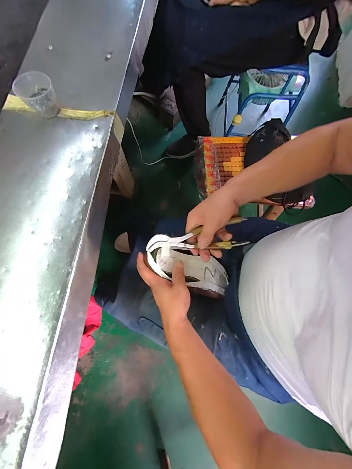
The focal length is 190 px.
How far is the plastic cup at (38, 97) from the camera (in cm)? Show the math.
Edge pixels: (16, 77), (59, 112)
Real size ≈ 10.7 cm
Size in pixels = √((59 − 16)² + (112 − 77)²) = 55 px
Distance = focal length × real size ÷ size in pixels = 190 × 10.7 ÷ 55 = 37.0 cm
